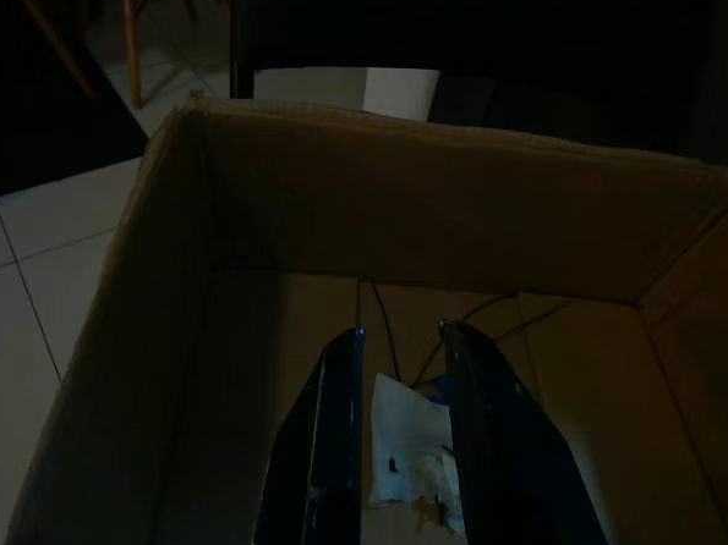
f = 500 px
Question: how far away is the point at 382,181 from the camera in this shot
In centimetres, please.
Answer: Maybe 36.7 cm.

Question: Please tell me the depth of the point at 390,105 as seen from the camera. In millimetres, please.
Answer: It's 715 mm away.

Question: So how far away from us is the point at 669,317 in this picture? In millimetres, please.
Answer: Approximately 442 mm.

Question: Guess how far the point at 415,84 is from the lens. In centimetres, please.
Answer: It's 65.5 cm away.

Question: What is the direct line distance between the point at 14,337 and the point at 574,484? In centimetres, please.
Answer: It comes to 103.1 cm.

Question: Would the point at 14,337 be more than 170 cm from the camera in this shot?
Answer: no

